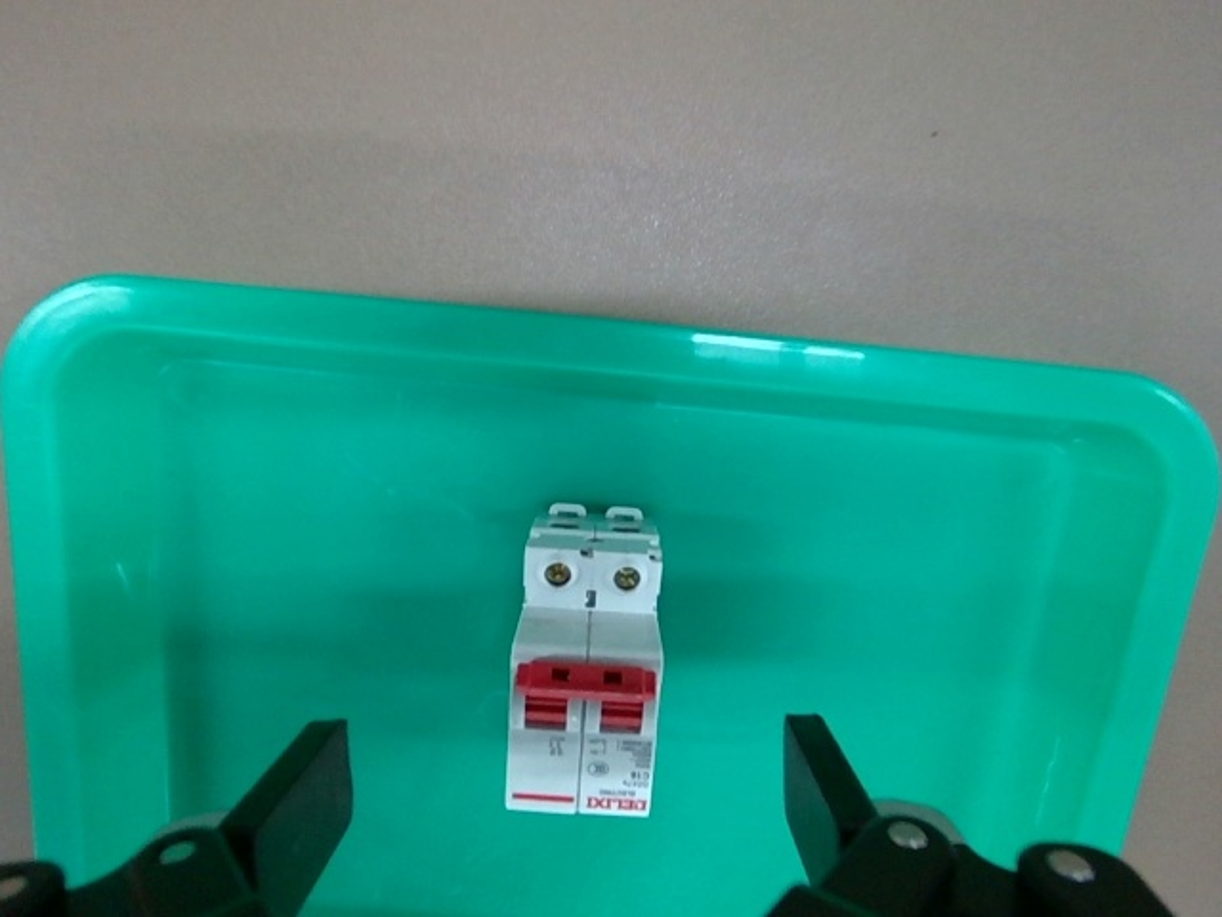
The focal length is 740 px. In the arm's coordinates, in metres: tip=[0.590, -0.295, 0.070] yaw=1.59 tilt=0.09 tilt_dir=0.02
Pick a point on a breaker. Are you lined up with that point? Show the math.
Breaker: pixel (587, 671)
Going straight down, the gripper lands at: (569, 709)
Gap right in the picture: about 0.004 m
Gap up in the picture: about 0.010 m
Picture right, in the arm's axes = (cos(yaw), sin(yaw)) = (cos(1.59), sin(1.59)) = (-0.019, 1.000)
Picture up, in the arm's axes = (-sin(yaw), cos(yaw)) = (-1.000, -0.019)
Move = gap right * picture right + gap up * picture up = 0.004 * (-0.019, 1.000) + 0.010 * (-1.000, -0.019) = (-0.010, 0.004) m
New position = tip + move = (0.590, -0.295) + (-0.010, 0.004) = (0.580, -0.291) m
Length of the move = sqrt((-0.010)^2 + 0.004^2) = 0.011 m
Lined up (within 0.02 m)? 0.011 < 0.02, so yes
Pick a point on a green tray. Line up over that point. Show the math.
Green tray: pixel (953, 574)
Going straight down, the gripper lands at: (569, 709)
Gap right in the picture: about 0.119 m
Gap up in the picture: about 0.007 m
Picture right, in the arm's axes = (cos(yaw), sin(yaw)) = (cos(1.59), sin(1.59)) = (-0.019, 1.000)
Picture up, in the arm's axes = (-sin(yaw), cos(yaw)) = (-1.000, -0.019)
Move = gap right * picture right + gap up * picture up = 0.119 * (-0.019, 1.000) + 0.007 * (-1.000, -0.019) = (-0.009, 0.119) m
New position = tip + move = (0.590, -0.295) + (-0.009, 0.119) = (0.581, -0.176) m
Length of the move = sqrt((-0.009)^2 + 0.119^2) = 0.119 m
Lined up already (within 0.02 m)? 0.119 >= 0.02, so no
